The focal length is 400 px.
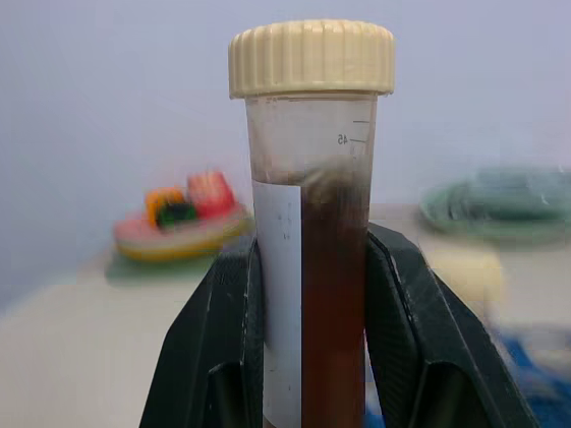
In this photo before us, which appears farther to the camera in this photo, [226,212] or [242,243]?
[226,212]

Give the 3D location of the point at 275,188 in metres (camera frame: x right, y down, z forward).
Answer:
(-0.002, -0.005, 0.077)

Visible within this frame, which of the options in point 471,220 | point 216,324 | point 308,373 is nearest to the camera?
point 216,324

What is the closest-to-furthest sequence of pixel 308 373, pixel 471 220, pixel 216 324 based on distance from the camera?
pixel 216 324, pixel 308 373, pixel 471 220

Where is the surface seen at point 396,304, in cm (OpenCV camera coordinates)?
(1.8, 1.5, 6.7)

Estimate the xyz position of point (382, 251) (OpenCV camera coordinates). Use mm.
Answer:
(19, 7, 80)

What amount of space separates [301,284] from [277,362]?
2.1 cm

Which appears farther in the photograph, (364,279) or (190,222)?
(190,222)

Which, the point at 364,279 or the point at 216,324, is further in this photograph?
the point at 364,279

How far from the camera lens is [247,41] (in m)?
0.072

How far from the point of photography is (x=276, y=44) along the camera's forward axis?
69mm

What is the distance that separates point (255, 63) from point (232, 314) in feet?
0.144

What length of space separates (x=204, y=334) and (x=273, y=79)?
0.147 ft

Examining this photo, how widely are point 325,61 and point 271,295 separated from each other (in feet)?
0.155

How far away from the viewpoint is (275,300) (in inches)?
3.31

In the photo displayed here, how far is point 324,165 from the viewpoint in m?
0.074

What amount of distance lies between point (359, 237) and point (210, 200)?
0.512m

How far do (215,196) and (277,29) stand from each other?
20.58 inches

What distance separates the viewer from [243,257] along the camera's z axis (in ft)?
0.259

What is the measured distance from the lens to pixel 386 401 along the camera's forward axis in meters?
0.074

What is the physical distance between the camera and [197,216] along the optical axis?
22.19 inches

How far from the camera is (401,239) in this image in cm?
8.4

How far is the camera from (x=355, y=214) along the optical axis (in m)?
0.078
